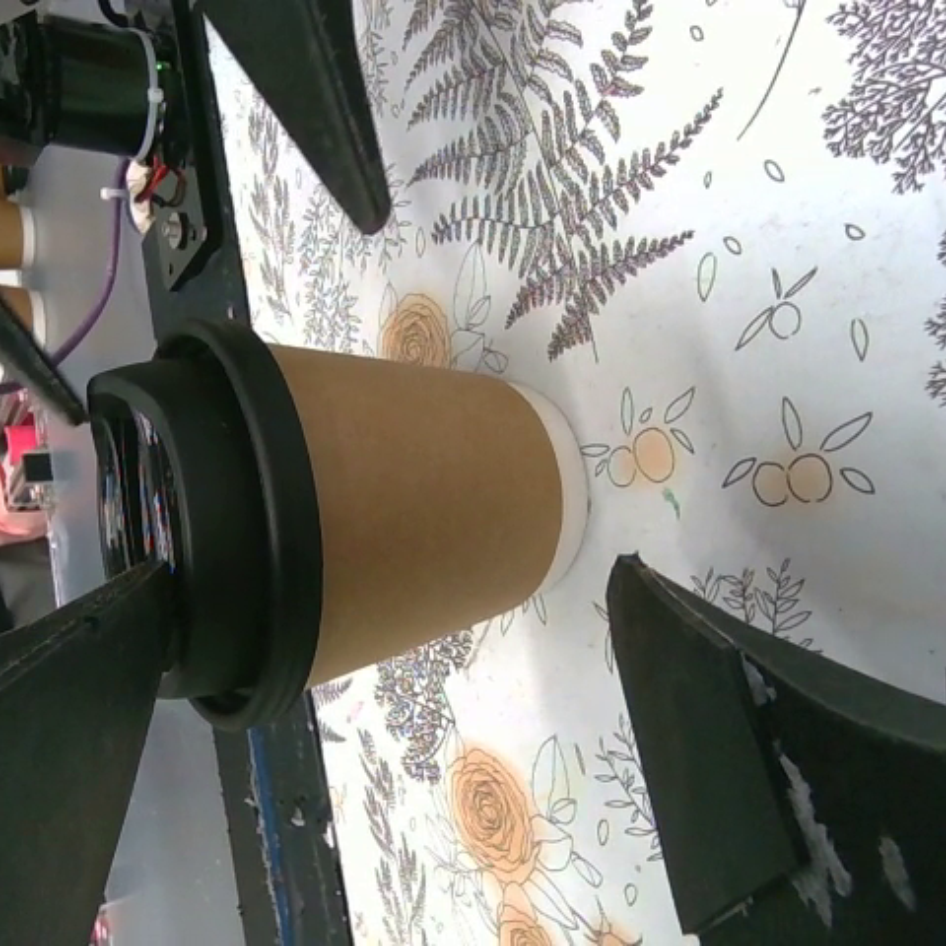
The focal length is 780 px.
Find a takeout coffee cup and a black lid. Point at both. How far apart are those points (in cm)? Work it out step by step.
Takeout coffee cup: pixel (343, 507), depth: about 14.4 cm
Black lid: pixel (233, 487), depth: about 13.6 cm
Offset across the image: about 1.9 cm
Depth offset = 14.4 - 13.6 = 0.8 cm
Total distance = sqrt(offset across the image^2 + depth offset^2) = sqrt(1.9^2 + 0.8^2) = 2.1 cm
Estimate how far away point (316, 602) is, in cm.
13.9
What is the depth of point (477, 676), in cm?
24.0
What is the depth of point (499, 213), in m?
0.22
